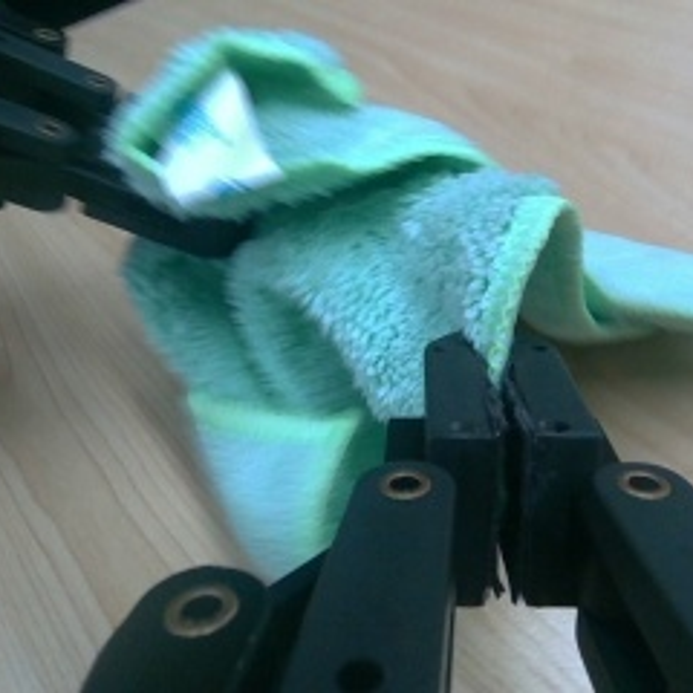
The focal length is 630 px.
gripper aperture needed for the small white tag near (215, 157)?
(A) 3 mm
(B) 6 mm
(C) 22 mm
(D) 11 mm

(C) 22 mm

How far away does the towel near (414, 243) sit from the point where this was shot?
(A) 126 mm
(B) 250 mm
(C) 494 mm

(A) 126 mm

Find the distance between the small white tag near (215, 157) and the camera.
(A) 552 mm
(B) 62 mm
(C) 129 mm
(D) 267 mm

(C) 129 mm

